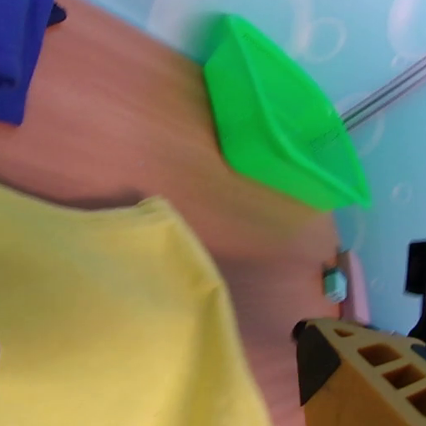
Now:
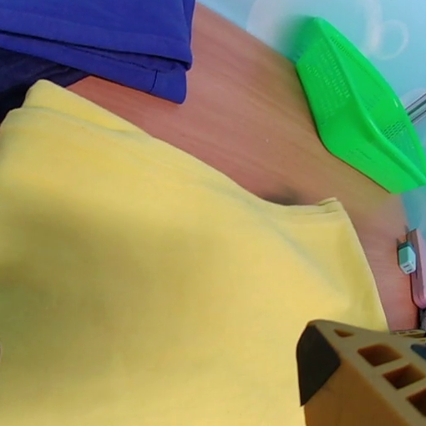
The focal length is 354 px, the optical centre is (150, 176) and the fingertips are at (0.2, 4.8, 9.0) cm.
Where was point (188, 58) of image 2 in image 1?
[13, 73]
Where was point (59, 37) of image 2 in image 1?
out of view
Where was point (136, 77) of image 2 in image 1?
out of view
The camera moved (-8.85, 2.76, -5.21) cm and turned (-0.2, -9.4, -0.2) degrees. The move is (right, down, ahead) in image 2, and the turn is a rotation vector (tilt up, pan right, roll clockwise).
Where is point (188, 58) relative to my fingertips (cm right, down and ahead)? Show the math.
Match in image 1: (13, 73)
Lens distortion: too large to triangulate
Estimated depth ≈ 28.9 cm
Right of the camera ≈ 3.2 cm
Down from the camera ≈ -10.1 cm
From the fingertips = (right, down, depth) − fingertips = (3.2, -10.1, 28.9) − (0.2, 4.8, 9.0) = (3.0, -14.9, 19.9) cm
Would closing now pinch that exact spot? no
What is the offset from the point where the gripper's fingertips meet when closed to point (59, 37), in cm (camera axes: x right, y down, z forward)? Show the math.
Match in image 1: out of view, so can't triangulate
Estimated depth ≈ 23.7 cm
Right of the camera ≈ -6.7 cm
Down from the camera ≈ -10.2 cm
From the fingertips = (right, down, depth) − fingertips = (-6.7, -10.2, 23.7) − (0.2, 4.8, 9.0) = (-6.9, -15.0, 14.7) cm
Would closing now pinch that exact spot? no
